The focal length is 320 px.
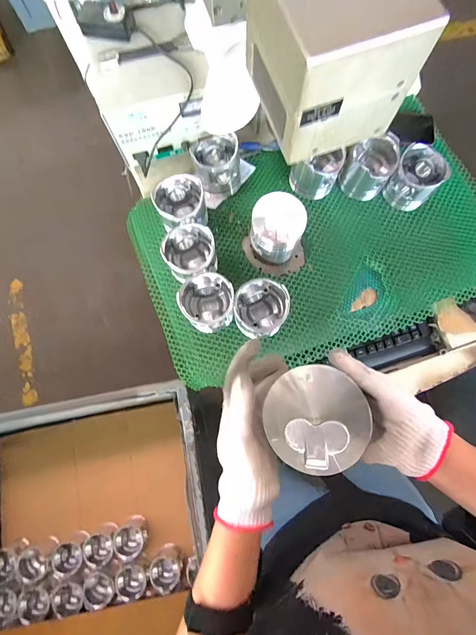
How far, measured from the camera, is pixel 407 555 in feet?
0.821

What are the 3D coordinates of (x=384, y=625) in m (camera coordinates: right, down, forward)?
(0.095, 0.200, 0.207)

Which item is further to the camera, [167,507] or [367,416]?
[167,507]

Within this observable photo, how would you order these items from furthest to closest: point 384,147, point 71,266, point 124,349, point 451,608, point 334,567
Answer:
1. point 71,266
2. point 124,349
3. point 384,147
4. point 334,567
5. point 451,608

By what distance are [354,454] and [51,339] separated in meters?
1.405

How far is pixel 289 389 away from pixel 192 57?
1.924 feet

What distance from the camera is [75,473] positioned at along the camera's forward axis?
1.026m

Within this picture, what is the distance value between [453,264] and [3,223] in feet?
6.003

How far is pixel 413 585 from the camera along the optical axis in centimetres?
22.5

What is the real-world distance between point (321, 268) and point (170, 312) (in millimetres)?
299

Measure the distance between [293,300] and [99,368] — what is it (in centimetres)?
113.8

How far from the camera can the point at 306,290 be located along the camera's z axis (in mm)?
605

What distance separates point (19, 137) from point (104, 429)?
137.5cm

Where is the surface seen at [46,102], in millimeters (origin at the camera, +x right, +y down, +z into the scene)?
(-899, -1008, 1505)

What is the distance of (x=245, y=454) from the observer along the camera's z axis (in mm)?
278

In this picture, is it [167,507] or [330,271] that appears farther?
[167,507]

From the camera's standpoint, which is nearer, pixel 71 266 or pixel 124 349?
pixel 124 349

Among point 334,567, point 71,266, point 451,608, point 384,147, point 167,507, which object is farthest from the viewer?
point 71,266

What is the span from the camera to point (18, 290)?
1383 mm

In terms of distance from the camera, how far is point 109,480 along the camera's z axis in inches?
41.52

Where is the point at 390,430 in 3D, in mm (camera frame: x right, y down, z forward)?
(146, 108, 306)

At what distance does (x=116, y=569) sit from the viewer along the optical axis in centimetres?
93.1

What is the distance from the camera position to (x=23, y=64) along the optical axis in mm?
1564
